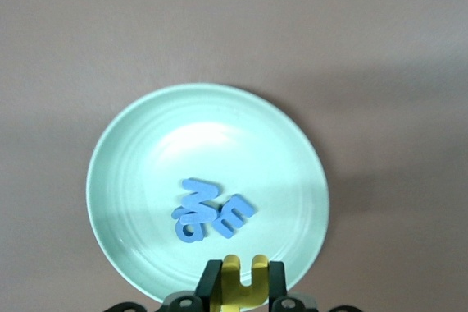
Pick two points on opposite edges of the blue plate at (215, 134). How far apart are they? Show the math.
Real size: about 19.7 cm
Edge pixels: (86, 201), (325, 177)
Size in the image = sqrt((325 - 86)^2 + (201 - 177)^2) = 240 px
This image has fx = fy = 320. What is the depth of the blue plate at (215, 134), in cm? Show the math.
Distance = focal length * real size / size in the image = 320 * 19.7 / 240 = 26.3 cm
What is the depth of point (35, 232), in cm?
30.2
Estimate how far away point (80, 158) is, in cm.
28.2
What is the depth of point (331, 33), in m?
0.246
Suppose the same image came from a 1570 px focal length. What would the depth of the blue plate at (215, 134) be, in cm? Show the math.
Distance = focal length * real size / size in the image = 1570 * 19.7 / 240 = 128.9 cm
